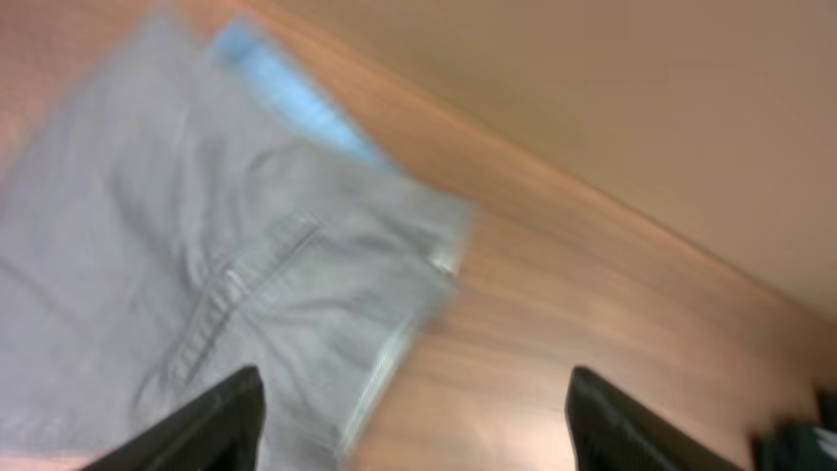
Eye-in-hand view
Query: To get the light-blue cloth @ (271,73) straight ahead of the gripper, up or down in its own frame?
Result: It's up in the gripper's frame.
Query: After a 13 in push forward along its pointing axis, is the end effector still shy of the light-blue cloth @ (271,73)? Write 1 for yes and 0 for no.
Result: 0
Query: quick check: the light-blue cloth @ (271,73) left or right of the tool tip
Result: My answer: left.
